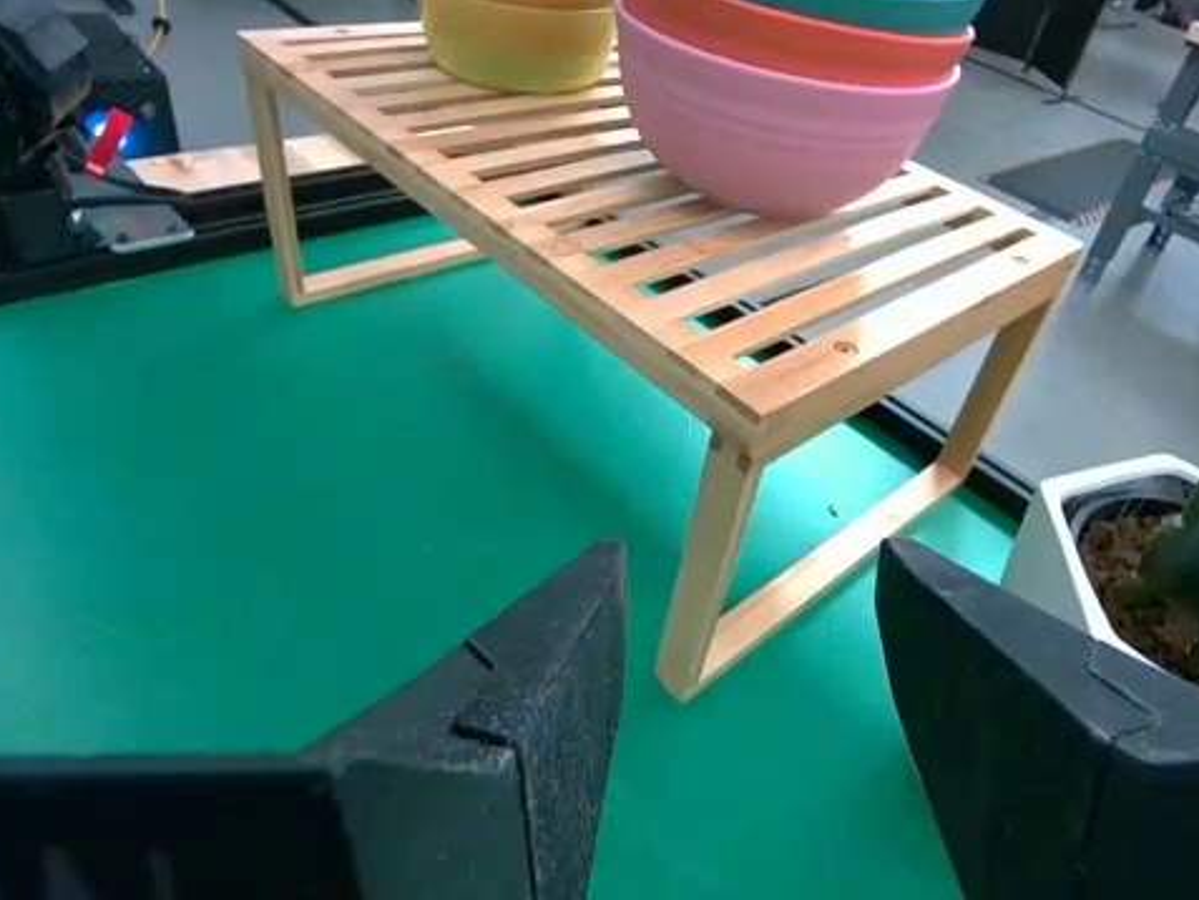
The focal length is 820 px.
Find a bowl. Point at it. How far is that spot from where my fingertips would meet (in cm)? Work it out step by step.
Where the fingertips would meet: pixel (778, 586), depth ≈ 10.9 cm
Bowl: pixel (785, 144), depth ≈ 33.6 cm
Forward = object depth − fingertip depth = 33.6 − 10.9 = 22.7 cm
Right of the fingertips ≈ 2.5 cm
Down from the fingertips ≈ -14.3 cm
Total distance = √(forward² + right² + down²) = √(22.7² + 2.5² + (-14.3)²) = 26.9 cm
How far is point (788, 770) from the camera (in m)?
0.358
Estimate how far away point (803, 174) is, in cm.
35.1
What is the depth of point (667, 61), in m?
0.328
